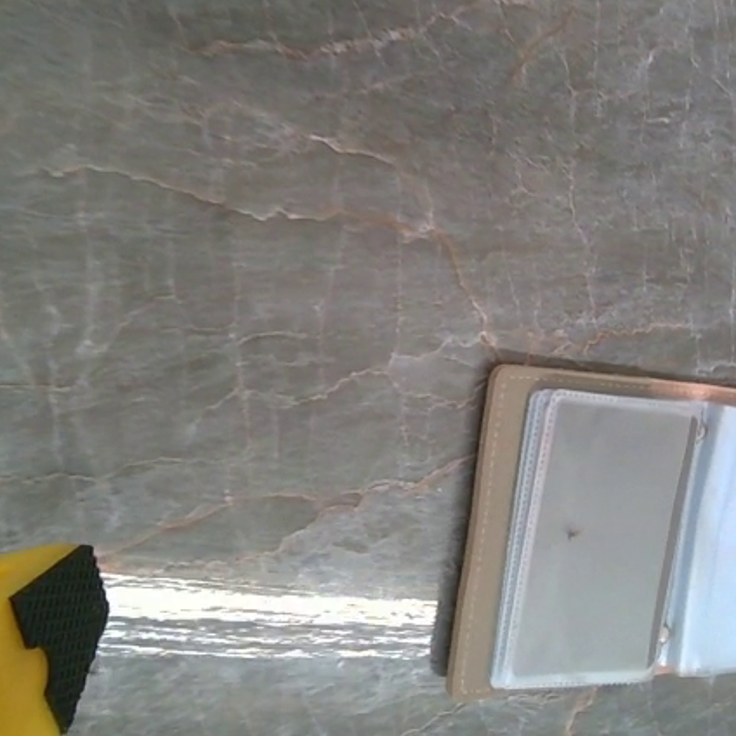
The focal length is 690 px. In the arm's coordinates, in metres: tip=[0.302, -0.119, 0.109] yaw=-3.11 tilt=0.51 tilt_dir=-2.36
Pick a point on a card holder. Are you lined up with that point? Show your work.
Card holder: at (667, 542)
Spot straight below the gripper: (288, 415)
Offset right in the image ≈ 0.118 m
Offset up in the image ≈ -0.052 m
Image right, in the arm's axes = (cos(yaw), sin(yaw)) = (cos(-3.11), sin(-3.11)) = (-1.000, -0.032)
Image up, in the arm's axes = (-sin(yaw), cos(yaw)) = (0.032, -1.000)
Move = offset right × image right + offset up × image up = 0.118 × (-1.000, -0.032) + (-0.052) × (0.032, -1.000) = (-0.120, 0.048) m
Target = tip + move = (0.302, -0.119) + (-0.120, 0.048) = (0.182, -0.071) m
Distance to move = √((-0.120)² + 0.048²) = 0.129 m
Lined up (within 0.02 m)? 0.129 ≥ 0.02, so no
